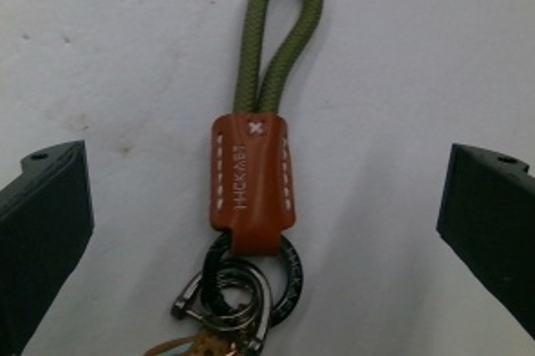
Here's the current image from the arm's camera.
> Determine the physical width of the brown leather tag @ (250, 179).
0.022 metres
> depth from camera for the brown leather tag @ (250, 179)
0.107 metres
> Before I go further, how long is the brown leather tag @ (250, 179)?
0.039 metres
